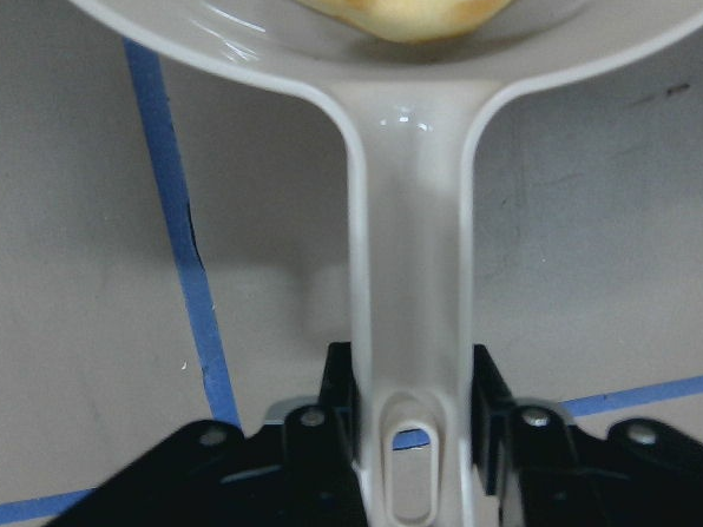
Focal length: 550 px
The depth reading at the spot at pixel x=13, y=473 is 22 centimeters.
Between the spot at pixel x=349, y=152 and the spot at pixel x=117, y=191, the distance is 11 centimeters.
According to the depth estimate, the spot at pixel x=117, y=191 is 20 centimeters from the camera.
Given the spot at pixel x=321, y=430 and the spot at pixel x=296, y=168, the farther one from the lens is the spot at pixel x=296, y=168.
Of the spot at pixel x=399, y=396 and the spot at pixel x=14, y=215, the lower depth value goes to the spot at pixel x=399, y=396.
